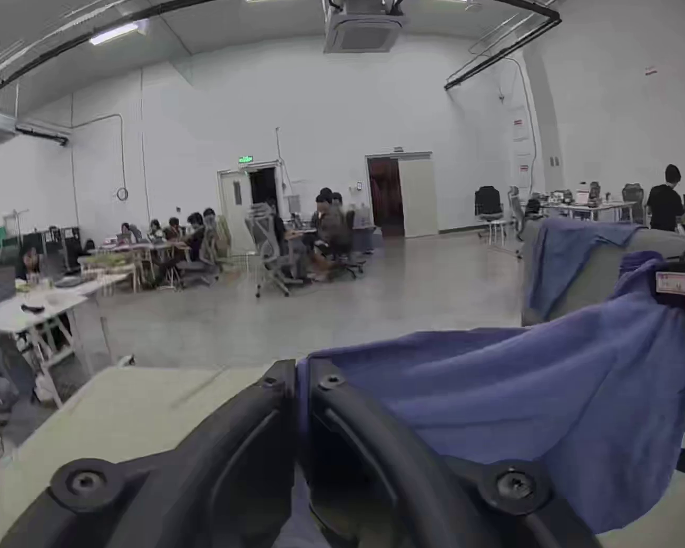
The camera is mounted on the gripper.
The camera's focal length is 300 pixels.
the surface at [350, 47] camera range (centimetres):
342
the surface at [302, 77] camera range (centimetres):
608
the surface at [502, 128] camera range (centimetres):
697
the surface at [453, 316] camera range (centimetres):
290
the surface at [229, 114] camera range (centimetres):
607
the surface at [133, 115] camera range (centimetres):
565
